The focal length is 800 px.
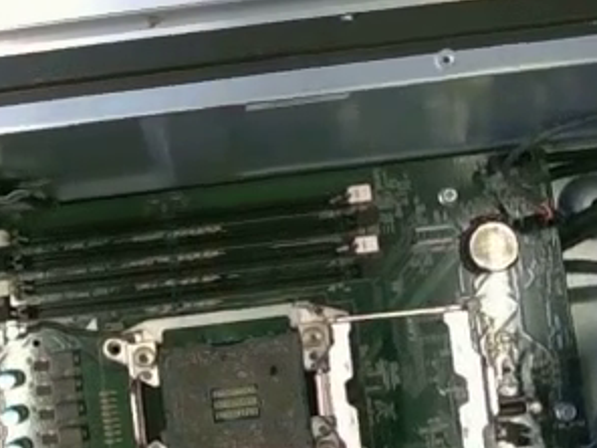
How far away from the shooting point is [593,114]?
0.312 meters

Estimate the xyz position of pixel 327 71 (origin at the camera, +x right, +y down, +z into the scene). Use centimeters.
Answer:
(0.6, -3.6, 19.4)

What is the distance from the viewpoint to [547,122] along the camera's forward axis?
1.027ft

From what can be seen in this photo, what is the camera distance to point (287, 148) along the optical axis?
0.300 meters

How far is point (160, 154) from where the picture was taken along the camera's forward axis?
28.0cm

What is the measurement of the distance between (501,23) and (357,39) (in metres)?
0.034

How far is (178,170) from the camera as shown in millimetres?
309

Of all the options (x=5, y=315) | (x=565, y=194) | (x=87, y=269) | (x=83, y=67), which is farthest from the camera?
(x=565, y=194)

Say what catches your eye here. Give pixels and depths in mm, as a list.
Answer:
- open socket [234, 398]: 324 mm

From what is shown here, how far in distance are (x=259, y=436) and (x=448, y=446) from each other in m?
0.078

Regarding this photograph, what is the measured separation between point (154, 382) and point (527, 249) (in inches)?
6.48

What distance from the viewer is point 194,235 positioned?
1.089 ft

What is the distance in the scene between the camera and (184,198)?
1.095 feet

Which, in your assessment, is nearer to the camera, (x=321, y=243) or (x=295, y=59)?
(x=295, y=59)

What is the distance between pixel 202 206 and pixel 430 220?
0.096 metres

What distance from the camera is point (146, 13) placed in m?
0.367

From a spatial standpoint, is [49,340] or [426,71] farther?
[49,340]

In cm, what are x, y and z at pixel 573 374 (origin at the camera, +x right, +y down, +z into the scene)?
(11.2, 6.2, 34.0)
